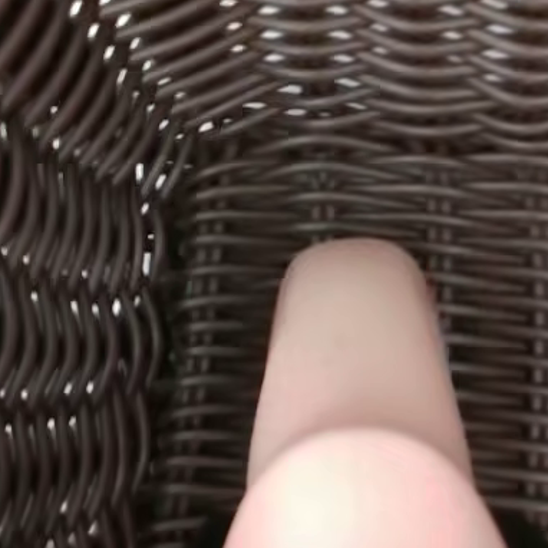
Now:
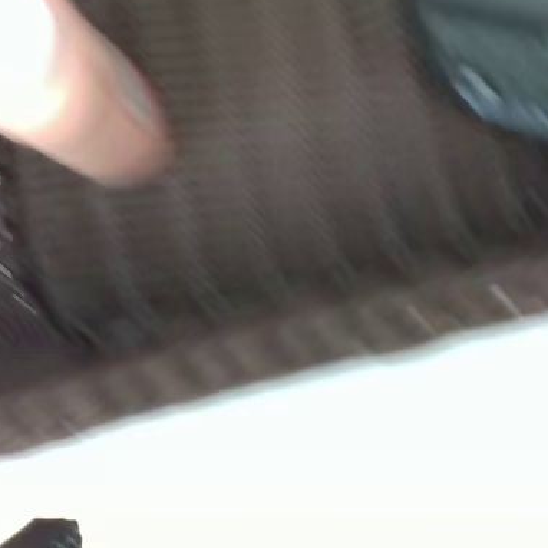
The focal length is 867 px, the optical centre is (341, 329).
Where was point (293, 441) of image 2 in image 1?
out of view
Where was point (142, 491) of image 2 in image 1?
out of view
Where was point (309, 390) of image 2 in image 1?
out of view
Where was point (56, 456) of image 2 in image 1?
out of view
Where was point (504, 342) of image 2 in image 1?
out of view
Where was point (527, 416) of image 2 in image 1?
out of view
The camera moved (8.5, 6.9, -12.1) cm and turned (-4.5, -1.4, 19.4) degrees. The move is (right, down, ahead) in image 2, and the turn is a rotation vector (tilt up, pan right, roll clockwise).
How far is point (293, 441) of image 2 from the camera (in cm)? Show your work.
Match in image 1: out of view, so can't triangulate
Estimated depth ≈ 28.6 cm
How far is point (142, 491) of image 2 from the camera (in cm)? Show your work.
Match in image 1: out of view, so can't triangulate
Estimated depth ≈ 28.8 cm
